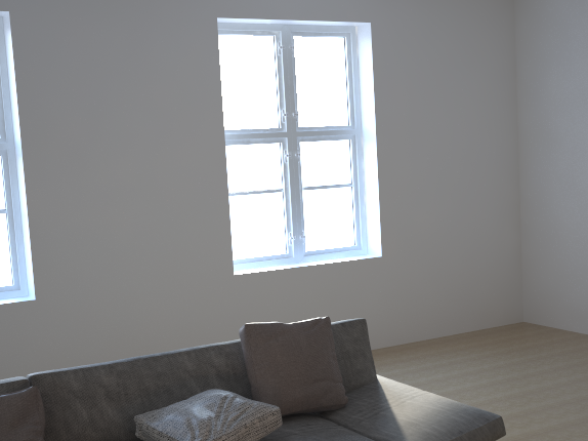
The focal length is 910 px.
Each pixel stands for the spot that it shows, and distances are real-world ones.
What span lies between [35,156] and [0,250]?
0.65m

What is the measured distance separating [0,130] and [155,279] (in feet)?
4.30

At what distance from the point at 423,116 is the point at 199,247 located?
2042 millimetres

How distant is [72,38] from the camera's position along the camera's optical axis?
5641 mm

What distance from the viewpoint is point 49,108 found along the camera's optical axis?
5596 millimetres

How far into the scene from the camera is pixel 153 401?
3520 mm

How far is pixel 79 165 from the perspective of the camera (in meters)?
5.69

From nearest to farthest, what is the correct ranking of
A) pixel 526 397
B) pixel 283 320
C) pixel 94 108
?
pixel 526 397, pixel 94 108, pixel 283 320

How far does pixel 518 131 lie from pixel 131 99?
3206 mm

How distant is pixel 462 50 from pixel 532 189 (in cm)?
124

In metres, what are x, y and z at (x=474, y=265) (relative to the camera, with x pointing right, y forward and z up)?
(1.44, 7.17, -0.36)

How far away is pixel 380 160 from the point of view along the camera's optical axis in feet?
22.0

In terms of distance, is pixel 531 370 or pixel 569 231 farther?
pixel 569 231

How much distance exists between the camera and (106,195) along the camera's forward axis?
5.78 m

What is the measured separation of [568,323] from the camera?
6978mm

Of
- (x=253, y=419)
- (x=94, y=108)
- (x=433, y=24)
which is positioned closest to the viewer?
(x=253, y=419)

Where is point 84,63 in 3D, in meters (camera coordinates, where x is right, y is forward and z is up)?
(-1.28, 5.68, 0.96)

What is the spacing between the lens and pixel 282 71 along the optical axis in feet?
21.5

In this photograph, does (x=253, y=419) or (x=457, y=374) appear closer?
(x=253, y=419)

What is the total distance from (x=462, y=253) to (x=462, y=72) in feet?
4.64

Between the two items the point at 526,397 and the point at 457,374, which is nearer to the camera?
the point at 526,397

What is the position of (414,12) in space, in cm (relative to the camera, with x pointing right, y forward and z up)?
(90, 680, 155)

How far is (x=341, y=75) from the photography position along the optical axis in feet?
22.4
